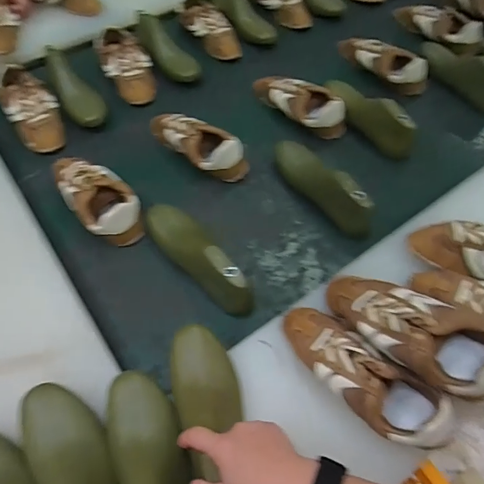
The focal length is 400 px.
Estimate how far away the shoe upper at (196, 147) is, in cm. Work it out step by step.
Endpoints: (151, 119), (249, 169)
Real size: about 21.2 cm
Size in the image = sqrt((249 - 151)^2 + (169 - 119)^2) = 110 px
Distance from the camera = focal length * real size / size in the image = 400 * 21.2 / 110 = 77.1 cm
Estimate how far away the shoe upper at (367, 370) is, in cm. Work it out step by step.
Endpoints: (282, 324), (449, 440)
Real size: about 25.1 cm
Size in the image = sqrt((449 - 282)^2 + (440 - 324)^2) = 203 px
Distance from the camera = focal length * real size / size in the image = 400 * 25.1 / 203 = 49.5 cm
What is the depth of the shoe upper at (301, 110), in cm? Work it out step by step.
Endpoints: (256, 80), (344, 133)
Real size: about 21.6 cm
Size in the image = sqrt((344 - 256)^2 + (133 - 80)^2) = 103 px
Distance from the camera = focal length * real size / size in the image = 400 * 21.6 / 103 = 83.9 cm
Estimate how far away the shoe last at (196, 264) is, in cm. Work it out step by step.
Endpoints: (150, 207), (252, 309)
Real size: about 22.6 cm
Size in the image = sqrt((252 - 150)^2 + (309 - 207)^2) = 144 px
Distance from the camera = focal length * real size / size in the image = 400 * 22.6 / 144 = 62.8 cm
